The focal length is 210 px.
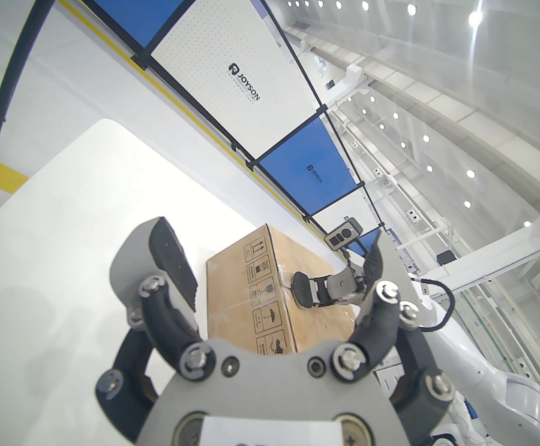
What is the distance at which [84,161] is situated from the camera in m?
0.317

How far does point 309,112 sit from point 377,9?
4.799 meters

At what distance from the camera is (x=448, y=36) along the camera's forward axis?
3.463 metres

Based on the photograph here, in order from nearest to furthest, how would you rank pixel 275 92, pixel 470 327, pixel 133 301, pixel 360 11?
pixel 133 301 < pixel 275 92 < pixel 360 11 < pixel 470 327

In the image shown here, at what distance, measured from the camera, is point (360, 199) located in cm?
332.1

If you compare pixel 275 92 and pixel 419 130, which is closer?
pixel 275 92

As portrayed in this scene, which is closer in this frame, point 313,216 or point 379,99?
point 313,216

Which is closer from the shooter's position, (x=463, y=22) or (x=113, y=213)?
(x=113, y=213)

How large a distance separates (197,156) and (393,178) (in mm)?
6188

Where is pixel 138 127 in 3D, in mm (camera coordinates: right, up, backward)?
(-902, 653, -1367)

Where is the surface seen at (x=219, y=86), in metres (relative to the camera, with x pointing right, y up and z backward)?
(-0.494, 1.327, -1.959)

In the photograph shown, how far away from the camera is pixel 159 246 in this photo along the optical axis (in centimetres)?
8.5

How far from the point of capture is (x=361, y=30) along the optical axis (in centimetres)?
516.8

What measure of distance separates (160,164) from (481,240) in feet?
24.463

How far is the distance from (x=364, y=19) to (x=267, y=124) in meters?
5.408

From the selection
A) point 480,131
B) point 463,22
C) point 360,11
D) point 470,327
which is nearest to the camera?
point 463,22

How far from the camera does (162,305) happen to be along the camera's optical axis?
6.8cm

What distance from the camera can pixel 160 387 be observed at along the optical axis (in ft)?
0.823

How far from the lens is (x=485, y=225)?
492.0 centimetres

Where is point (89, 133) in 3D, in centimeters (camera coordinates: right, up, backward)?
(-32.3, 16.0, -35.1)

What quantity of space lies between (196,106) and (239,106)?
1.415 feet

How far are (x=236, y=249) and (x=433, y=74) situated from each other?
256.53 inches

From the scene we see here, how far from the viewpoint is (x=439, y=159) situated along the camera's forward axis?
525.8cm
